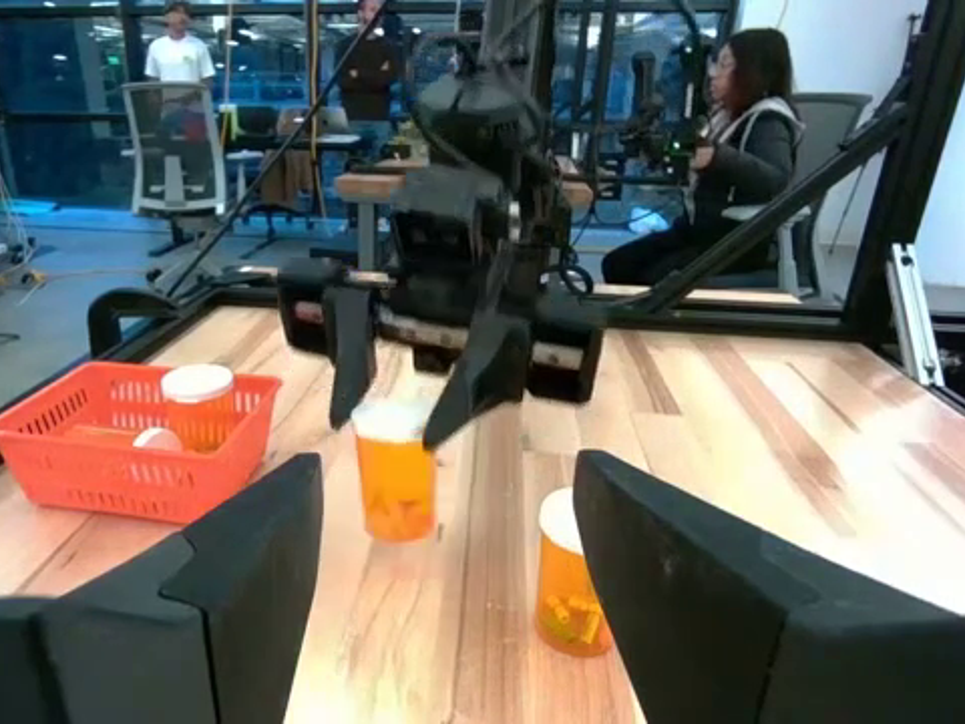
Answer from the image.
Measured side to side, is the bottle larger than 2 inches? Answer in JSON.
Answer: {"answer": false}
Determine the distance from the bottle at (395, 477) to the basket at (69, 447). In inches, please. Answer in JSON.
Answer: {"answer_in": 7.4}
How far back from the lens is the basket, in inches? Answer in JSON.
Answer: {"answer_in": 14.5}
